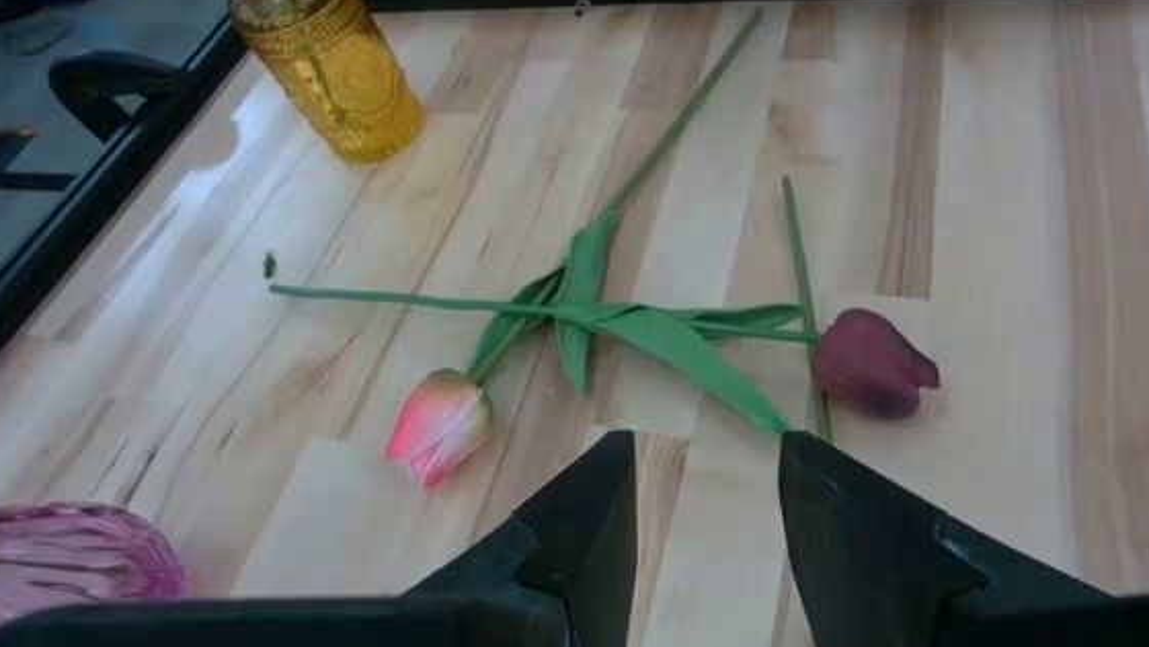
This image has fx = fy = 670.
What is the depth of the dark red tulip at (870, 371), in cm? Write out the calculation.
Actual size ~ 4.4 cm
Edges: (826, 331), (913, 411)
Size in the image = sqrt((913 - 826)**2 + (411 - 331)**2) = 118 px
Depth = focal length * actual size / size in the image = 670 * 4.4 / 118 = 25.0 cm
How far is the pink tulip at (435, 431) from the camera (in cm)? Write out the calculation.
Actual size ~ 4.2 cm
Edges: (407, 470), (472, 382)
Size in the image = sqrt((472 - 407)**2 + (470 - 382)**2) = 109 px
Depth = focal length * actual size / size in the image = 670 * 4.2 / 109 = 25.8 cm
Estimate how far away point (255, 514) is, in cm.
29.1
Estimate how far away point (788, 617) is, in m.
0.23
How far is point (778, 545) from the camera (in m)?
0.24
